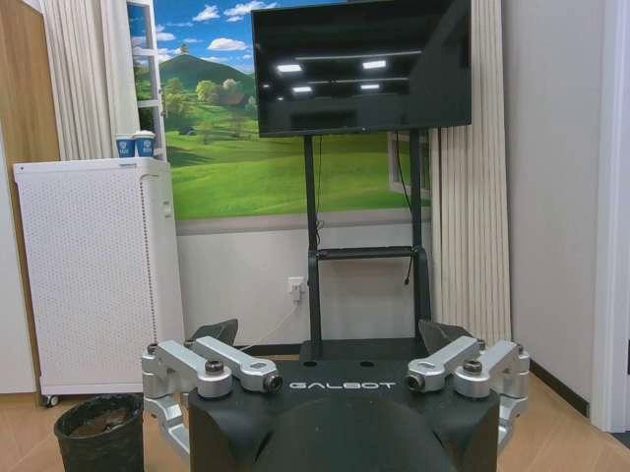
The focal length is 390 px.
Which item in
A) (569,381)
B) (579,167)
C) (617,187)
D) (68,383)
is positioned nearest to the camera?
(617,187)

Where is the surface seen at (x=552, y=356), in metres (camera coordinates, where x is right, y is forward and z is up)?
(1.047, 1.648, -0.506)

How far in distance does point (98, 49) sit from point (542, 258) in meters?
2.301

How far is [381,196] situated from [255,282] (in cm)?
82.8

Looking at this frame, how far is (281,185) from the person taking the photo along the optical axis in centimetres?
205.4

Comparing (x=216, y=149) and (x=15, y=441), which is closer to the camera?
(x=15, y=441)

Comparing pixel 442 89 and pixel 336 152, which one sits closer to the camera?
pixel 442 89

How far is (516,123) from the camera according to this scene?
5.933 feet

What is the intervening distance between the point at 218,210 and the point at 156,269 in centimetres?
55.2

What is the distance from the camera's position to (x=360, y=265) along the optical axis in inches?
82.61

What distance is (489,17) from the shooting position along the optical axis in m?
1.804

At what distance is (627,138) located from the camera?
1217 millimetres

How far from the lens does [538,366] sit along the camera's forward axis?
5.654 ft

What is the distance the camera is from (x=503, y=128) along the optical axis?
6.080 feet

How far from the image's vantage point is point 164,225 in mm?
1736

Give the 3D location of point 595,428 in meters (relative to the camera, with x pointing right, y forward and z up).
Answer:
(1.031, 1.383, -0.684)

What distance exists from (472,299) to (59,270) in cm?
192.5

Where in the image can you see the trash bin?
(98, 433)
